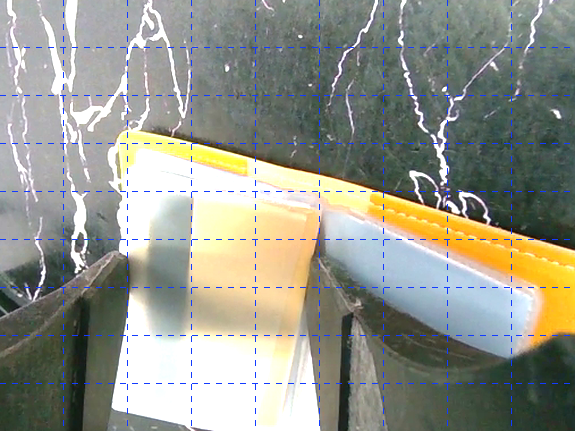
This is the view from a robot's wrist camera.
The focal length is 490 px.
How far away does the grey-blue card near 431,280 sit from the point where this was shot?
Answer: 12.1cm
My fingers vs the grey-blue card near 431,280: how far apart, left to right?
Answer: Right: 5.4cm
